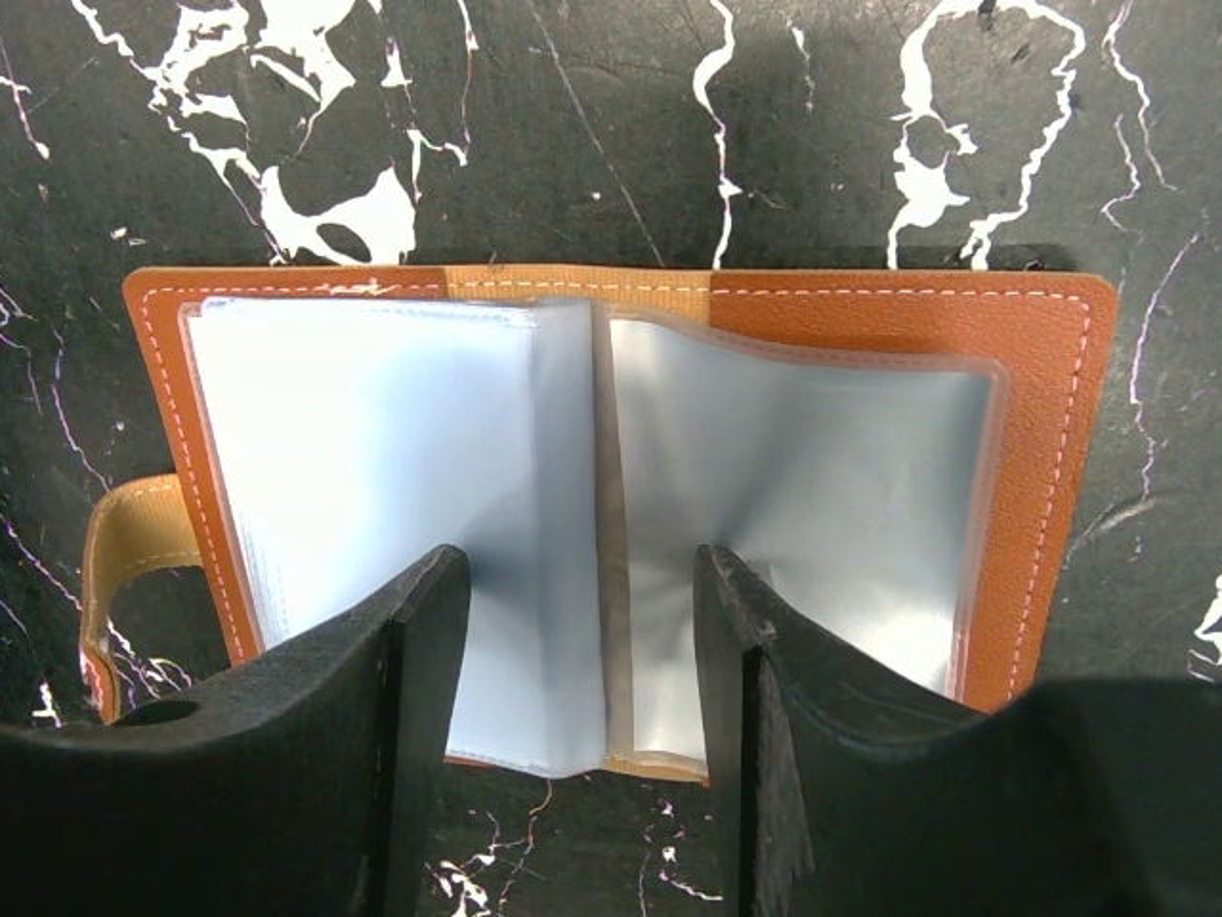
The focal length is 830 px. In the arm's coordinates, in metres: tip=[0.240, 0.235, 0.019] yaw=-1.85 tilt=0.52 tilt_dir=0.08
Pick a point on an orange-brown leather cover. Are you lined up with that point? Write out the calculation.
Orange-brown leather cover: at (1026, 319)
Spot straight below the gripper: (576, 565)
Gap right in the picture ≈ 0.070 m
Gap up in the picture ≈ 0.046 m
Picture right, in the arm's axes = (cos(yaw), sin(yaw)) = (cos(-1.85), sin(-1.85)) = (-0.276, -0.961)
Picture up, in the arm's axes = (-sin(yaw), cos(yaw)) = (0.961, -0.276)
Move = gap right × picture right + gap up × picture up = 0.070 × (-0.276, -0.961) + 0.046 × (0.961, -0.276) = (0.025, -0.080) m
Target = tip + move = (0.240, 0.235) + (0.025, -0.080) = (0.265, 0.155) m
Length of the move = √(0.025² + (-0.080)²) = 0.084 m
Lined up (within 0.02 m)? 0.084 ≥ 0.02, so no
